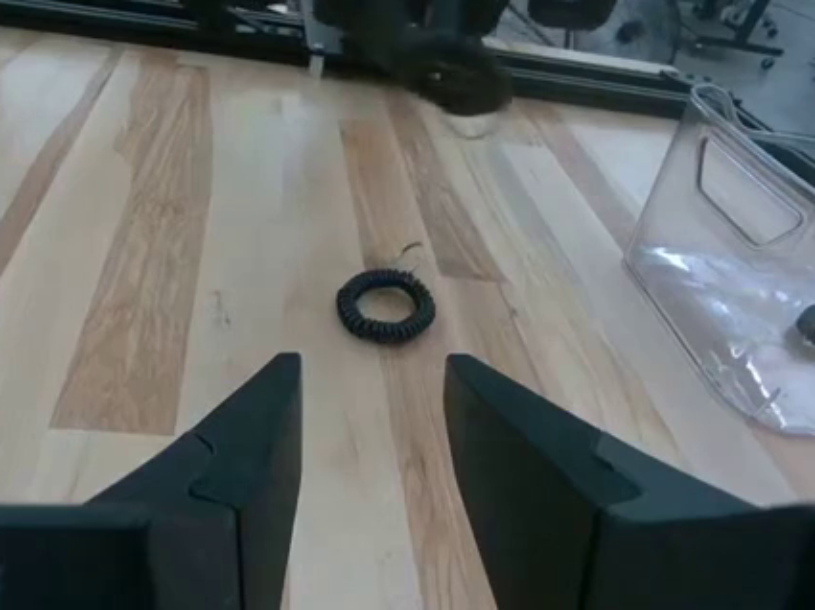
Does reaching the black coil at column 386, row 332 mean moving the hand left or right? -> Right.
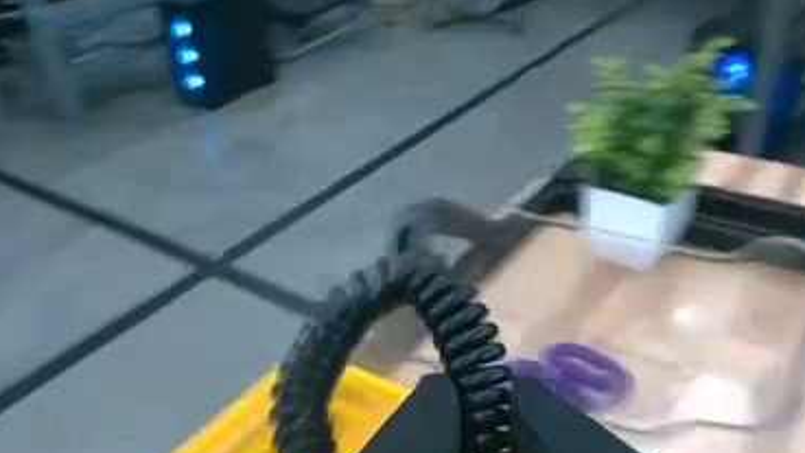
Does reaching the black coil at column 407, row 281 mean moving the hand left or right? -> Left.
